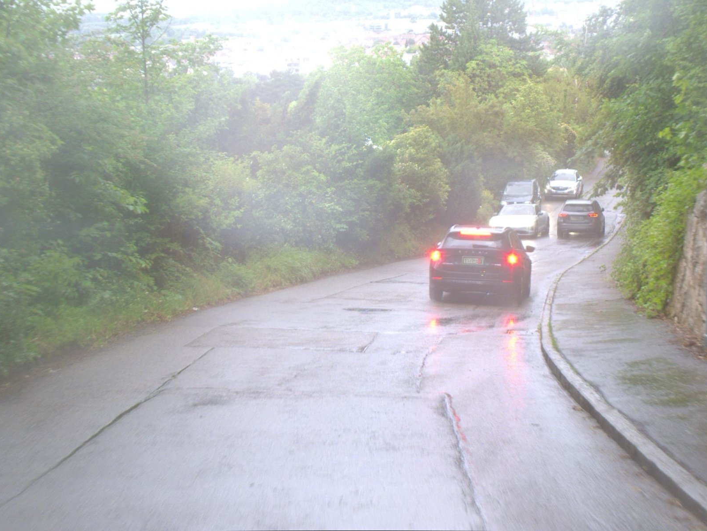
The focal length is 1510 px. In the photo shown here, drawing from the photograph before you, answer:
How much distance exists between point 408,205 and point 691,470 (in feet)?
111

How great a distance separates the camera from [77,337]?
17.3 meters

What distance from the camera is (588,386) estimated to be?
13.6 meters

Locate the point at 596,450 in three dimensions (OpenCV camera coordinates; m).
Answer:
(1.71, 1.29, 10.62)

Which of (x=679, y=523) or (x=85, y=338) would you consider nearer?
(x=679, y=523)

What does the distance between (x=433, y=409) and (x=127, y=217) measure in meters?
10.5

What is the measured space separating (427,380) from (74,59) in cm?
833

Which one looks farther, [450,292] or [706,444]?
[450,292]

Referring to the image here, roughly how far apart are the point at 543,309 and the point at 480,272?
1.50 metres

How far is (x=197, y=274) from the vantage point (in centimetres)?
2505

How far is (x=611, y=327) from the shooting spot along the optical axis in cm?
2124

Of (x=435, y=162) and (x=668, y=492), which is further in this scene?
(x=435, y=162)

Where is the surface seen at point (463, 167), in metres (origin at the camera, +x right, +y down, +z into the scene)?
(4.08, -3.61, 56.00)

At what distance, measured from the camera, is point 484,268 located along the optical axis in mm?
27432

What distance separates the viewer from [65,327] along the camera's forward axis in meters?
16.8

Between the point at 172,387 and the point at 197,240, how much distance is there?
42.0 feet

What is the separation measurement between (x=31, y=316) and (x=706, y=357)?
6.82 m

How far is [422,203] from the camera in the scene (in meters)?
45.8

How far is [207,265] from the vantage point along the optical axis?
27433mm

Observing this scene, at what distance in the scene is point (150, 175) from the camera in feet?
80.6

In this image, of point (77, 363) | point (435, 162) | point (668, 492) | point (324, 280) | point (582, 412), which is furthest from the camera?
point (435, 162)

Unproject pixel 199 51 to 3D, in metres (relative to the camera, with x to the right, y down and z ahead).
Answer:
(-3.21, -4.42, 31.59)

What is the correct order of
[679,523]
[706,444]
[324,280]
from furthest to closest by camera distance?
[324,280] → [706,444] → [679,523]
